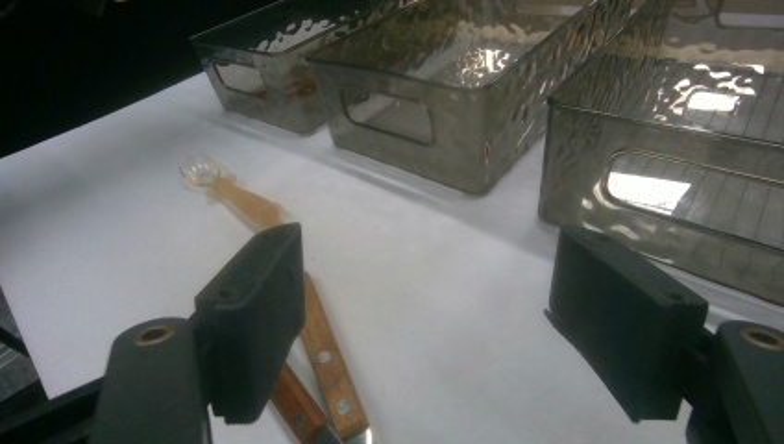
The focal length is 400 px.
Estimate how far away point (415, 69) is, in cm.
41.0
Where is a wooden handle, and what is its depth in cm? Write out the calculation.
Location: (344, 406)
Opposite edges: (312, 363), (339, 352)
Apparent span = sqrt((339 - 312)**2 + (363 - 352)**2) = 29 px
True span ~ 1.3 cm
Depth = focal length * true span / apparent span = 400 * 1.3 / 29 = 17.9 cm
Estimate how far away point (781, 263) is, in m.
0.17
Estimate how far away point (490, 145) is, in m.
0.25
